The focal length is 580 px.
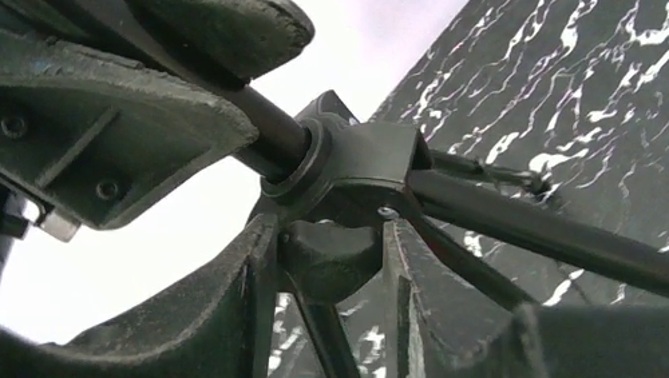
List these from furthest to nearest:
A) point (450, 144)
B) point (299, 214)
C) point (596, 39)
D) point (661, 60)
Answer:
point (450, 144) > point (596, 39) > point (661, 60) > point (299, 214)

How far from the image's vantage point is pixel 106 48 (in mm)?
136

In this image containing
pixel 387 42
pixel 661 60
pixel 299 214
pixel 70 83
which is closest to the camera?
pixel 70 83

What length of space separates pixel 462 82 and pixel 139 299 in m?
0.471

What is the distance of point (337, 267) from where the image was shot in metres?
0.145

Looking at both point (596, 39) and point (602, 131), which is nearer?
point (602, 131)

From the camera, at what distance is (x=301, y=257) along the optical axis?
0.146 m

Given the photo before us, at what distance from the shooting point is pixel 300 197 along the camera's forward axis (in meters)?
0.161

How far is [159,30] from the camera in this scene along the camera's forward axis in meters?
0.142

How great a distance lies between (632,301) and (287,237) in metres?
0.296

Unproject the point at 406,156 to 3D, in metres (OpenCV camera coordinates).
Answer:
(0.019, -0.009, 0.151)

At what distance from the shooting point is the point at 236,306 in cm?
10.6

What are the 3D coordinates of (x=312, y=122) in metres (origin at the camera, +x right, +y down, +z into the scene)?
(-0.006, -0.019, 0.168)

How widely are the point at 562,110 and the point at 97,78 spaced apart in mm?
430

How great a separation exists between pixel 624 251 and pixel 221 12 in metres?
0.128

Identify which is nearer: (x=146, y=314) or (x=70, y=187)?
(x=146, y=314)

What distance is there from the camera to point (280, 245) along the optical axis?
151mm

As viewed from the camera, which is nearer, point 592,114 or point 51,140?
point 51,140

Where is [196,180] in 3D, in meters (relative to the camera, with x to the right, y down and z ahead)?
(-0.161, -0.010, 0.689)

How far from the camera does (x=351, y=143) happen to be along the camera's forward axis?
159 mm

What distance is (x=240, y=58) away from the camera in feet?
0.475

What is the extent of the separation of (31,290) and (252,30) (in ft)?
2.157

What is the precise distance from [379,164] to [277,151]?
28 mm
